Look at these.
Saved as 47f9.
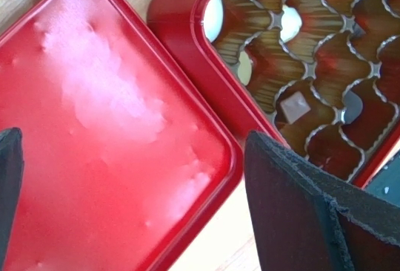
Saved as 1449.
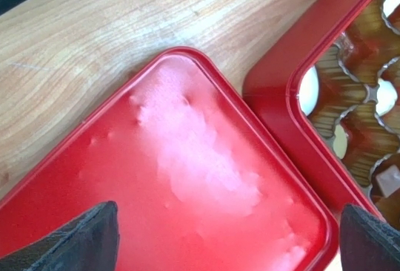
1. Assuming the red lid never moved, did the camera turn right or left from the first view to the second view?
left
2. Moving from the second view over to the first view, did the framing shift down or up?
down
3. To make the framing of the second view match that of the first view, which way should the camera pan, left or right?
right
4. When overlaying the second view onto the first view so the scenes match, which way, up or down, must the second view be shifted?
up
